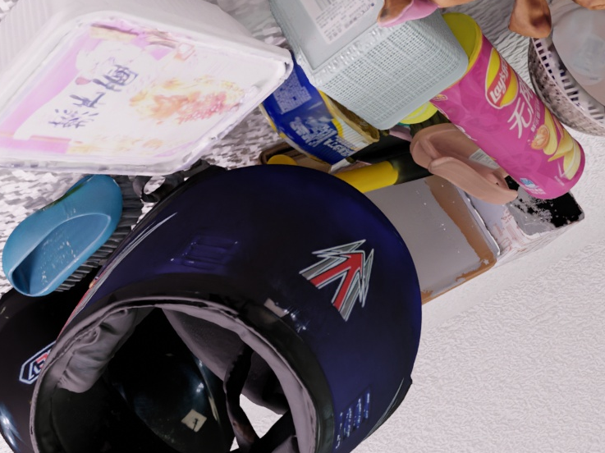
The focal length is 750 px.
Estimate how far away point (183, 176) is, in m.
0.632
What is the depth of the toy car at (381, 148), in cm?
79.4
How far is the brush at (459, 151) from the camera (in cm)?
72.4
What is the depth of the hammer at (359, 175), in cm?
78.1
